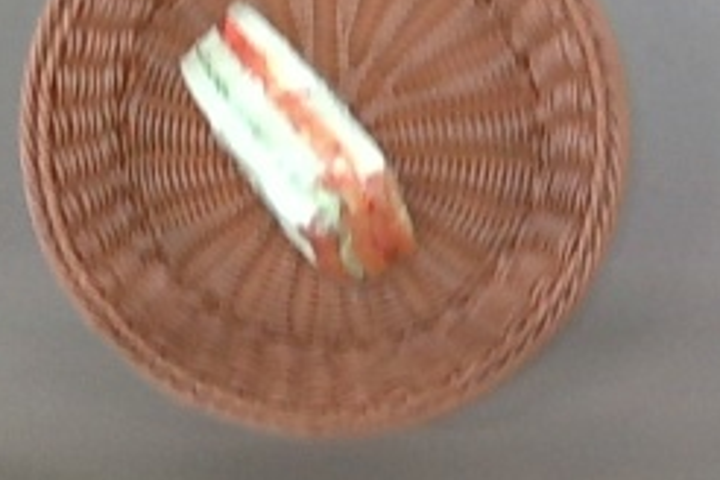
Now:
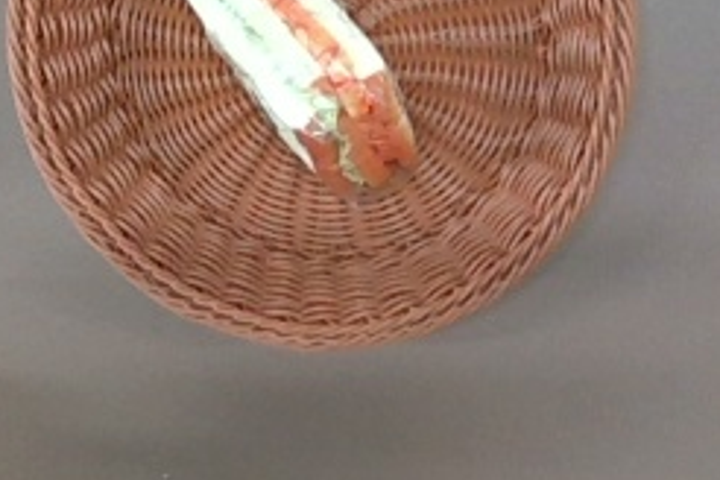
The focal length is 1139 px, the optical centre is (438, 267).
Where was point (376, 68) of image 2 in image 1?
[376, 166]
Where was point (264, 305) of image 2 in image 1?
[266, 392]
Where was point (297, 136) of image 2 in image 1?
[299, 230]
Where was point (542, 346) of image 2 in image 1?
[538, 433]
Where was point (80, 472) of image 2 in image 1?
out of view
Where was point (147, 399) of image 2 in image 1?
out of view
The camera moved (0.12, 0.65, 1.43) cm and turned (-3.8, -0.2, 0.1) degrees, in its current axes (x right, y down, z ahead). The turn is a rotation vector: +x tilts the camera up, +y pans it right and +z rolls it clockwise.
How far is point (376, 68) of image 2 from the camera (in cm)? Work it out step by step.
Same point in image 1: (376, 166)
Lens distortion: small
With the camera's turn undone = (376, 166) rotated by (3.8, 0.2, -0.1) degrees = (379, 89)
Parallax in y = 89 − 68 = 21 px
Pixels from centre = 89 − 267 = -178 px
Depth = (focal length × move down − pixels from centre × move ahead) / parallax = (1139 × 0.65 − (-178) × 1.43) / 21 = (740.35 − (-254.54)) / 21 = 994.89 / 21 = 47.4 cm
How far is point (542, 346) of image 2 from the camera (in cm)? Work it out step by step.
Same point in image 1: (538, 433)
Lens distortion: small
With the camera's turn undone = (538, 433) rotated by (3.8, 0.2, -0.1) degrees = (541, 356)
Parallax in y = 356 − 346 = 10 px
Pixels from centre = 356 − 267 = 89 px
Depth = (focal length × move down − pixels from centre × move ahead) / parallax = (1139 × 0.65 − 89 × 1.43) / 10 = (740.35 − 127.27) / 10 = 613.08 / 10 = 61.3 cm
